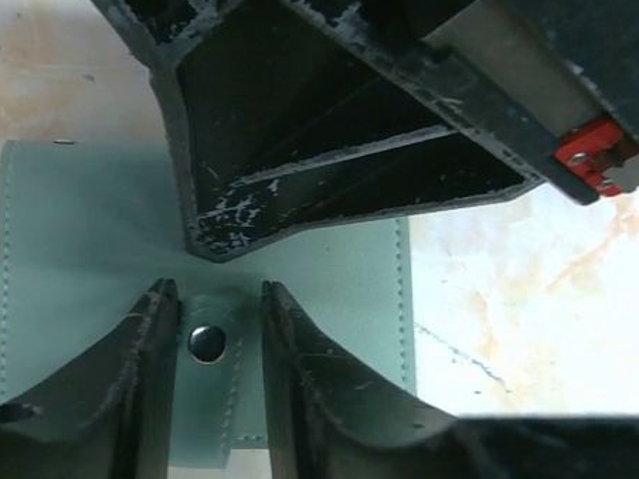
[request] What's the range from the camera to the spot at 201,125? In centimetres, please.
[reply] 10 cm or so.
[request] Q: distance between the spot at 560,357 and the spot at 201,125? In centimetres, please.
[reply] Somewhere around 13 cm.
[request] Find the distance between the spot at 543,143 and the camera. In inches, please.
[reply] Looks like 3 in.
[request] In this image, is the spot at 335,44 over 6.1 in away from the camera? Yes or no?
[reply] no
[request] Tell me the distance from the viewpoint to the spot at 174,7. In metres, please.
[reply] Roughly 0.07 m from the viewpoint.
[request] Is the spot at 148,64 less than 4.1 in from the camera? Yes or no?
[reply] yes
